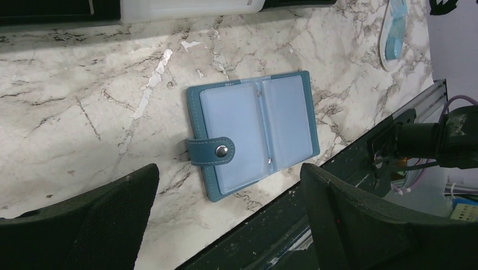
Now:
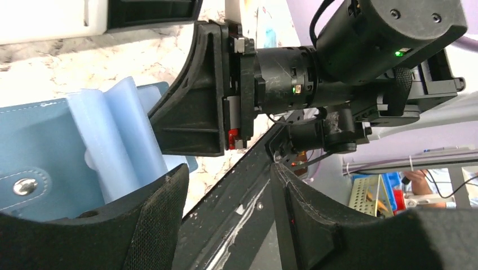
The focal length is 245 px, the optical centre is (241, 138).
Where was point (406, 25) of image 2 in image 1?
out of view
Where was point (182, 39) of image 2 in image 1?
[312, 22]
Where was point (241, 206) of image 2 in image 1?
hidden
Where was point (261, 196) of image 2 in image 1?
hidden
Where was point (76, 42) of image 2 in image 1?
[231, 18]
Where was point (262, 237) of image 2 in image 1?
hidden
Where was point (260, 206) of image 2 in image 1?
hidden
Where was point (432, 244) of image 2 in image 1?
on the gripper
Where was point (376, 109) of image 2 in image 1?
out of view
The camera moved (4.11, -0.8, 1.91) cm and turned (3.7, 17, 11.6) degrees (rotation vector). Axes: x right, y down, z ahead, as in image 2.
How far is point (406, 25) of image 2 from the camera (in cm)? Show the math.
Same point in image 1: out of view, so can't triangulate
Depth: about 13.1 cm
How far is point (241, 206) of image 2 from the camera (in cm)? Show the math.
Same point in image 1: hidden, so can't triangulate
Depth: about 34.3 cm
